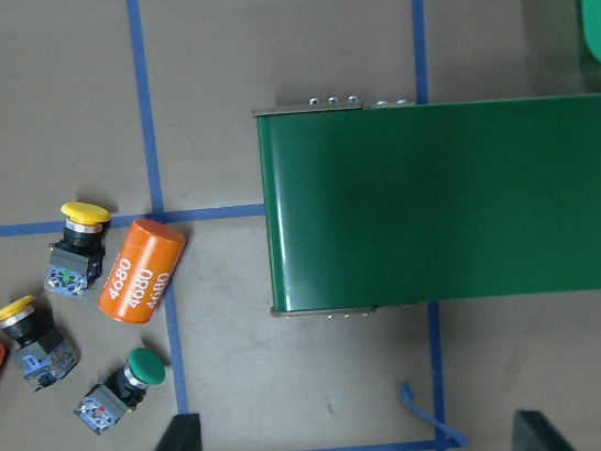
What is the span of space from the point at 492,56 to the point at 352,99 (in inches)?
5.75

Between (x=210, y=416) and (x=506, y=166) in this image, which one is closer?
(x=506, y=166)

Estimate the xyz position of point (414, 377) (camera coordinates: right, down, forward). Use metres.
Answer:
(0.107, 0.143, 0.471)

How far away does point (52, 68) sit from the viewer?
1.461ft

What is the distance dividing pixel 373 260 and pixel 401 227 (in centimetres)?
3.3

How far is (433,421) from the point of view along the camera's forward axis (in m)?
0.47

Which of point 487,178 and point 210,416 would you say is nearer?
point 487,178

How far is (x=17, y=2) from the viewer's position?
43.9cm

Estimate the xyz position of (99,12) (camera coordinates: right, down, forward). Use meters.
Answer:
(-0.169, -0.180, 0.438)

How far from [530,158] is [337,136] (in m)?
0.14

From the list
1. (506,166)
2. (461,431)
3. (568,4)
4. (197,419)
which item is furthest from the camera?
(461,431)

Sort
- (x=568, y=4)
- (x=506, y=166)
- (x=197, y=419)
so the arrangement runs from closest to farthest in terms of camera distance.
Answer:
(x=197, y=419) → (x=506, y=166) → (x=568, y=4)

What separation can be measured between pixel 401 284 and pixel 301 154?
4.90 inches

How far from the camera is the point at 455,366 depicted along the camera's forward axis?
0.47 meters

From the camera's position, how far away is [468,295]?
1.270ft

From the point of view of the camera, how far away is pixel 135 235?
0.42 m

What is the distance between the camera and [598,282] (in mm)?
382

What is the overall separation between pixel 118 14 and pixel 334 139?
221mm

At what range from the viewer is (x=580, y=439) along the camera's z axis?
475 millimetres

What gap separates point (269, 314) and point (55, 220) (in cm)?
20.9

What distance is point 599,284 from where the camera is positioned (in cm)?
38.2

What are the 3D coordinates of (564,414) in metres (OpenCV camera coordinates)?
(0.252, 0.180, 0.473)
